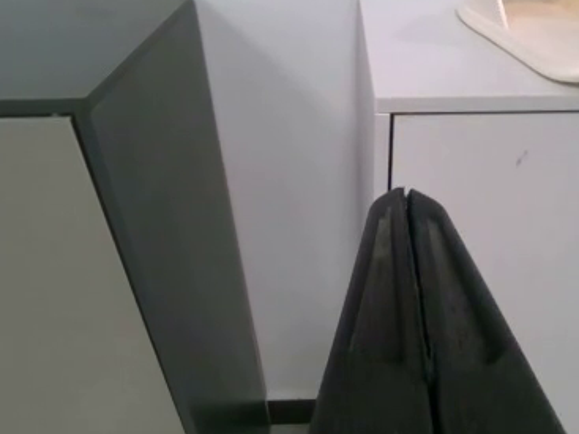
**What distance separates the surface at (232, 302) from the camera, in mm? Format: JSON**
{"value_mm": 686}

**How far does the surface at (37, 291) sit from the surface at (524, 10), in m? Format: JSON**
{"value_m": 0.45}

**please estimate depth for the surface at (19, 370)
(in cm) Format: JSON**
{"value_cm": 48}

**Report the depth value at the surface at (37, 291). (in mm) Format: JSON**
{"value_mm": 427}

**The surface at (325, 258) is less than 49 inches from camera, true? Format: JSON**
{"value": true}

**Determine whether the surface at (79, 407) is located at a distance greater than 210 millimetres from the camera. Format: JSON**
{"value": true}

